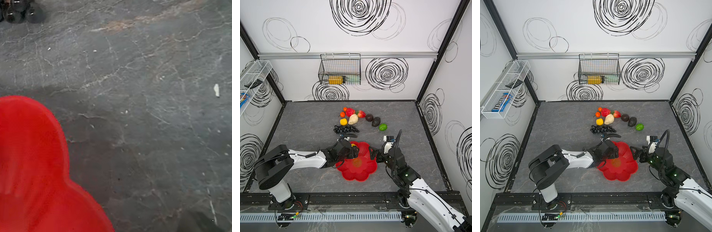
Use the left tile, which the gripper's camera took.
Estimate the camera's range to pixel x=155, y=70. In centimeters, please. 26.1 cm.
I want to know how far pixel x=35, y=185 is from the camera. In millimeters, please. 229 mm.
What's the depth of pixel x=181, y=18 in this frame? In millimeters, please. 274 mm.
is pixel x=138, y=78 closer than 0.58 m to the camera Yes.
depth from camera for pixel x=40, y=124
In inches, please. 8.2 in.
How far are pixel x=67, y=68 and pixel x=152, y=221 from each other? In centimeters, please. 13.0 cm.
